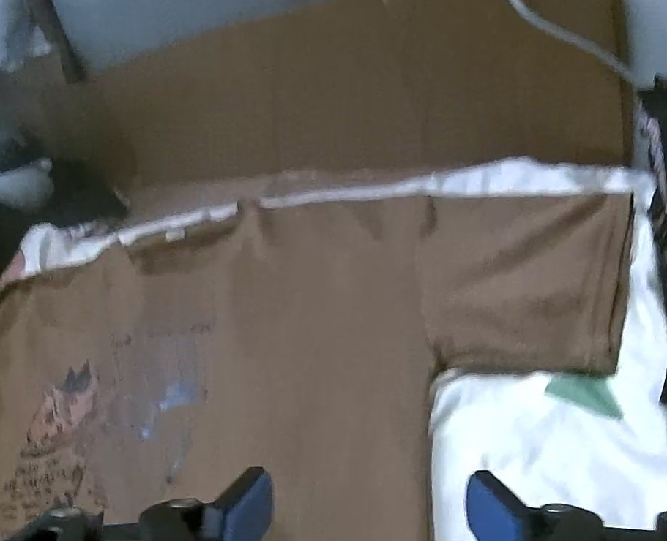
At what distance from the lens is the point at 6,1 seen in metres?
0.69

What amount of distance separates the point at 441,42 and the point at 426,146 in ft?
0.44

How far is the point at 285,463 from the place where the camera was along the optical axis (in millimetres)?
338

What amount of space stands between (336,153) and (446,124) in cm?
15.6

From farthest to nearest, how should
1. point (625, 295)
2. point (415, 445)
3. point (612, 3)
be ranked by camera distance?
1. point (612, 3)
2. point (625, 295)
3. point (415, 445)

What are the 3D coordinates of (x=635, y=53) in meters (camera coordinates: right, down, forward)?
(0.282, -0.222, 0.439)

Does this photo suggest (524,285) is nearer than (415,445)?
No

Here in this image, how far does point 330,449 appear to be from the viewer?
0.34 meters

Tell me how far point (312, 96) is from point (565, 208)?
13.44 inches

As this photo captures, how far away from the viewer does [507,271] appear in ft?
1.38

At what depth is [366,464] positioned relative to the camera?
1.054 ft

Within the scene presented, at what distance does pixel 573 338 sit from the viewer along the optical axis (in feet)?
1.14

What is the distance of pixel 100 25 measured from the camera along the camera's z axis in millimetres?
738

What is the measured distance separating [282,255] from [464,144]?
0.24 m

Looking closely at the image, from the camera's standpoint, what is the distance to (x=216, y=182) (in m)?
0.80

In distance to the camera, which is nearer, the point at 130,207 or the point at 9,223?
the point at 9,223

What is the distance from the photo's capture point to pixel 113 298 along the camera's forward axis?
0.57m

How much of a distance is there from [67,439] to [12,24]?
2.283 ft

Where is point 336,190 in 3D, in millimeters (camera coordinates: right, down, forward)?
(3, -97, 655)

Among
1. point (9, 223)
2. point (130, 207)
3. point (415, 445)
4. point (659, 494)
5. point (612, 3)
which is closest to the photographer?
point (659, 494)

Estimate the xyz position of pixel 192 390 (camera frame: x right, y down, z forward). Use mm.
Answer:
(-116, 95, 423)

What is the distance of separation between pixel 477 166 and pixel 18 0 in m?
0.77

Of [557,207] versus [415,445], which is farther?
[557,207]
